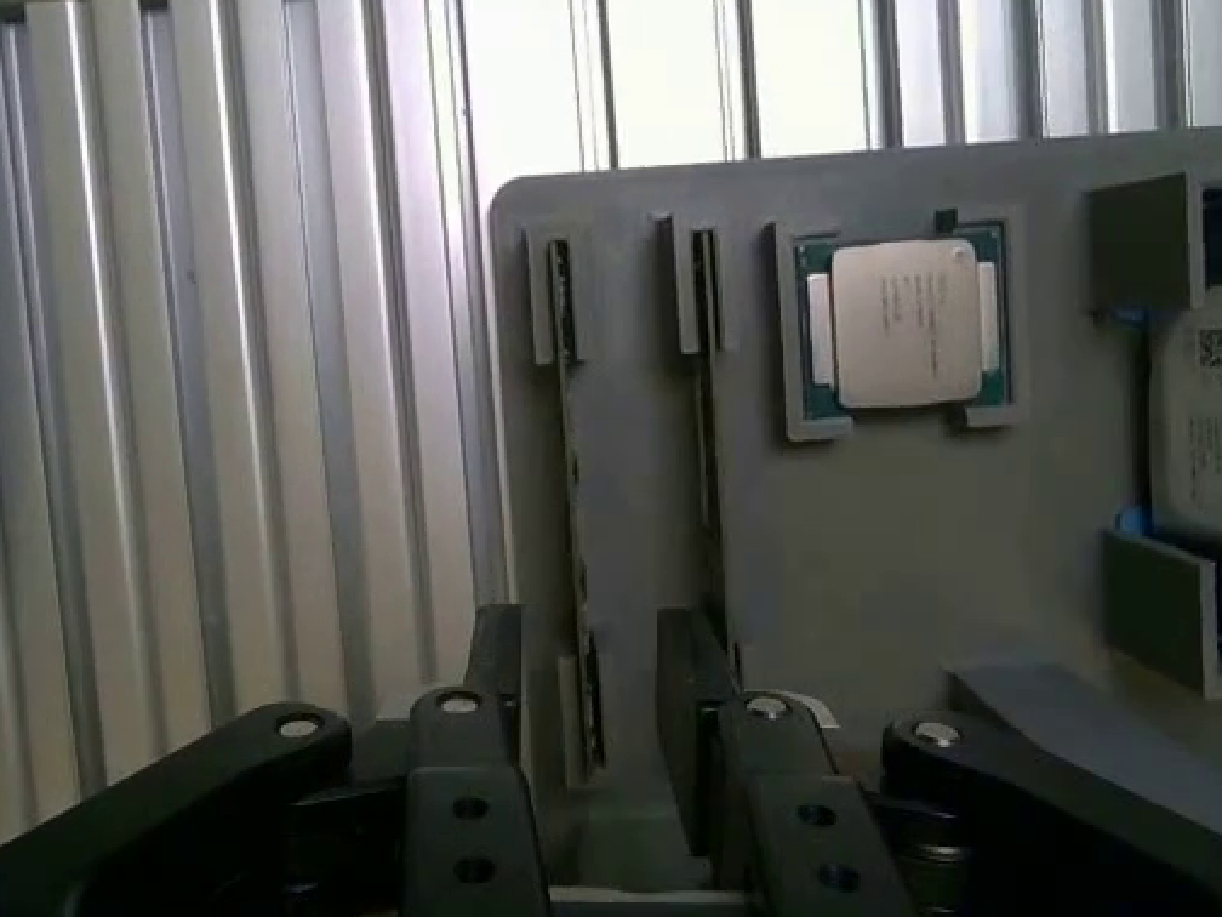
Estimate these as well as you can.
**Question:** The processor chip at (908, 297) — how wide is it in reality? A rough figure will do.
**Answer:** Something like 4 cm.

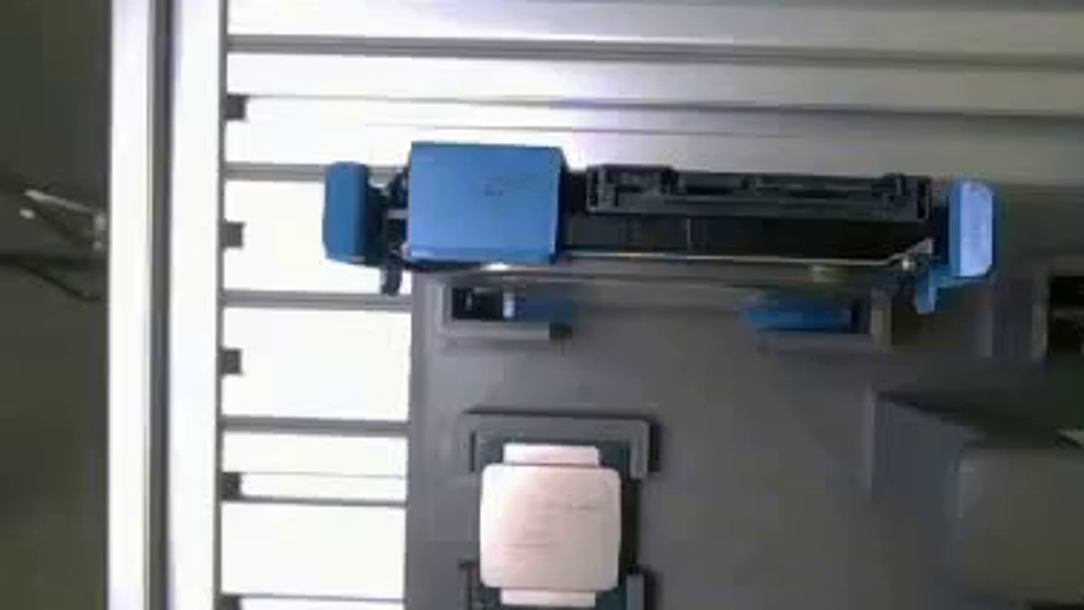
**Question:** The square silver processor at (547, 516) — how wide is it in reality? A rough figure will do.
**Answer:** Something like 4 cm.

